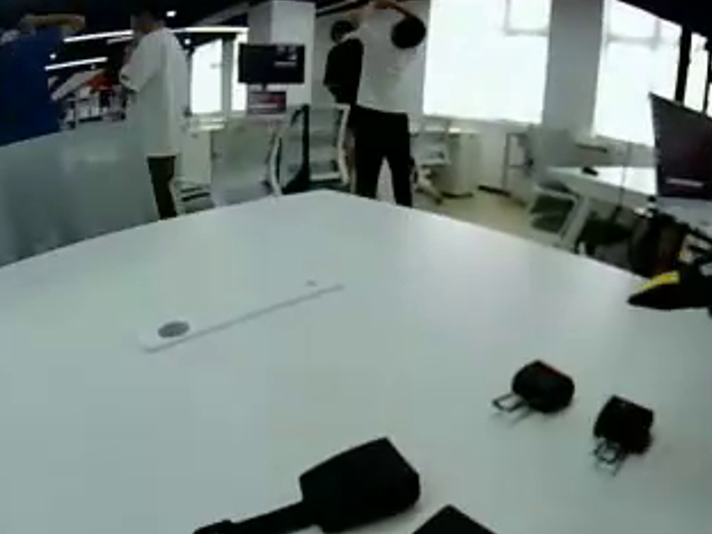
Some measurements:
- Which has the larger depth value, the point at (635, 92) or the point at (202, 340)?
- The point at (635, 92)
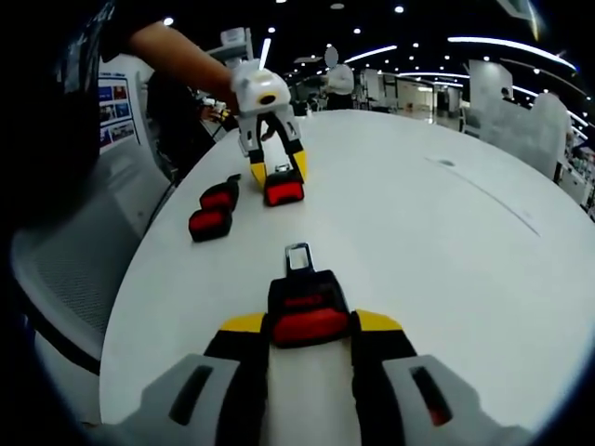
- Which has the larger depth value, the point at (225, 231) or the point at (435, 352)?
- The point at (225, 231)
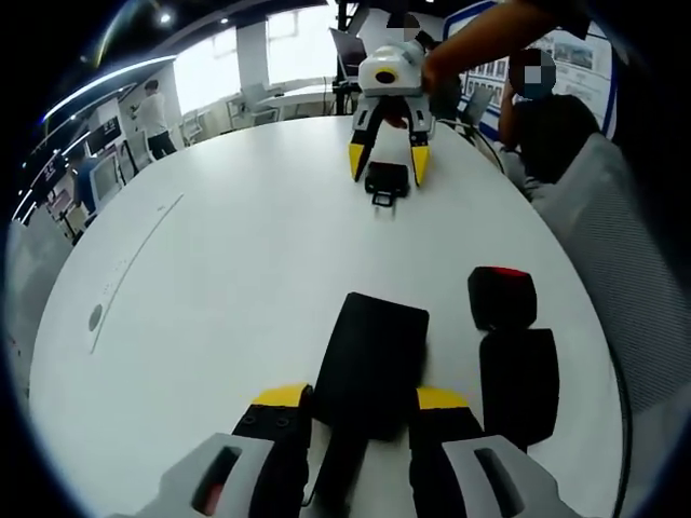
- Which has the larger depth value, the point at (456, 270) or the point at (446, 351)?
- The point at (456, 270)
